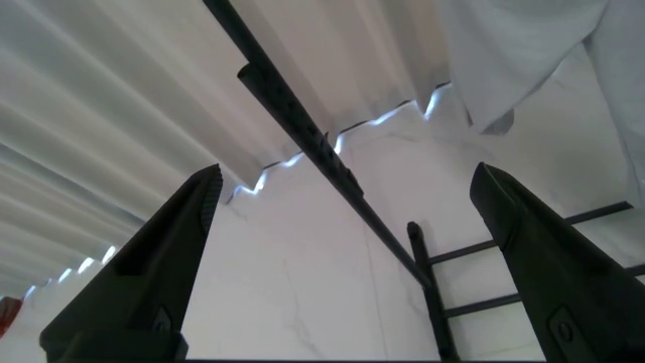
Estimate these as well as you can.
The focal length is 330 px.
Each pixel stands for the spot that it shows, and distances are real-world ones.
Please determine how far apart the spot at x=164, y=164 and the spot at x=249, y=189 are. 0.35 m
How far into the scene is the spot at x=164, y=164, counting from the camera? 1.31 m
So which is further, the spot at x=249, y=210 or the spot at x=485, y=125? The spot at x=249, y=210
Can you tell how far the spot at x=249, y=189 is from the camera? 1.44 m
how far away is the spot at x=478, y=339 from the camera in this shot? 0.73 m
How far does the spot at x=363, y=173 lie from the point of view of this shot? 1.19 m
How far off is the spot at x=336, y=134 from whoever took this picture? 1.32 m
